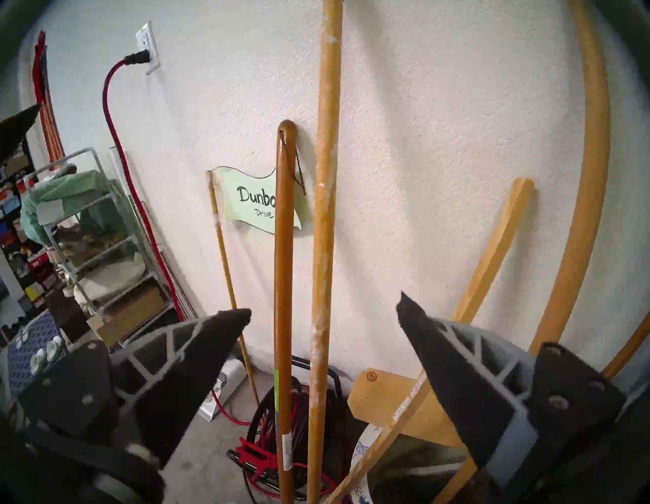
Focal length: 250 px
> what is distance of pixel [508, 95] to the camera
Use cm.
25.3 cm
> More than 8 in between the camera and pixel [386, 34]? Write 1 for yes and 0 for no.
1
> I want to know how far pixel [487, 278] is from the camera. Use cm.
31.1 cm
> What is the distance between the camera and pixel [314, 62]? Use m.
0.338 m
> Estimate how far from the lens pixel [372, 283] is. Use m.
0.502 m
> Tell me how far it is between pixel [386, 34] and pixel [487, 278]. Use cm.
34.6 cm
